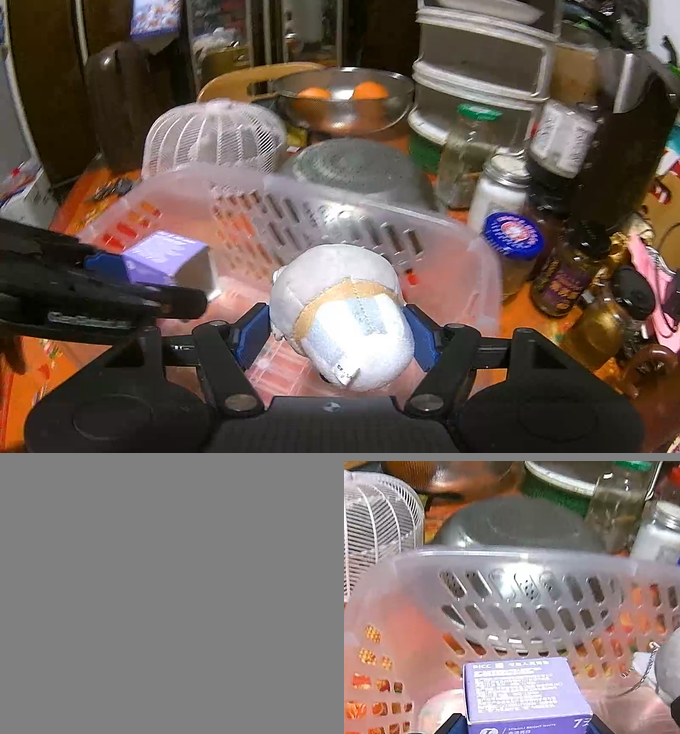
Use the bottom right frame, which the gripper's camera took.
How far back is the surface at column 627, row 546 relative to the purple box @ column 525, row 715, as seen by the camera? Give it in cm. Answer: 35.3 cm
Tell me by how much the surface at column 396, row 506 is farther from the camera than the surface at column 483, row 559. Give it in cm. Answer: 10.2 cm
Depth-wise, which is further back, the surface at column 477, row 497 or the surface at column 418, row 714? Answer: the surface at column 477, row 497
The surface at column 616, row 665 — depth? Give it in cm. Answer: 26.7 cm
does the surface at column 446, row 469 exceed 100 cm in distance from the camera Answer: nope
